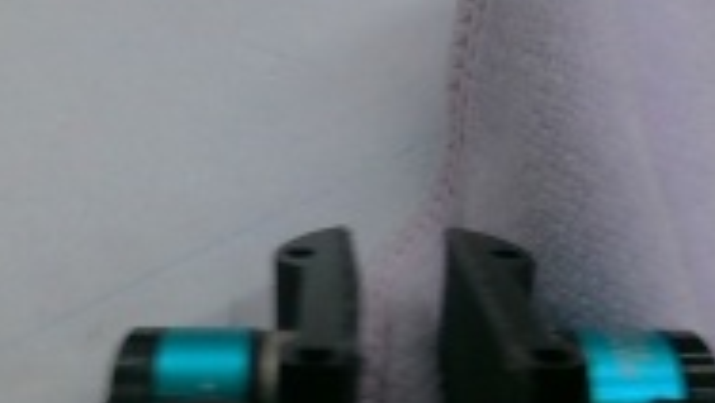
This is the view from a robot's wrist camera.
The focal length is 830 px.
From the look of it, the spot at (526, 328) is 7.9 centimetres from the camera.
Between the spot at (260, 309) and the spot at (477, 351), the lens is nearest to the spot at (477, 351).
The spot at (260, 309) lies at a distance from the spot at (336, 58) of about 5.2 centimetres.
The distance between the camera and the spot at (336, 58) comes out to 14.6 centimetres.
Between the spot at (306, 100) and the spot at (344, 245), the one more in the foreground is the spot at (344, 245).
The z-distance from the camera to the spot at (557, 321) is 9.6 centimetres.
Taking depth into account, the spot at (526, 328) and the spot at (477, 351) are 0.7 centimetres apart.
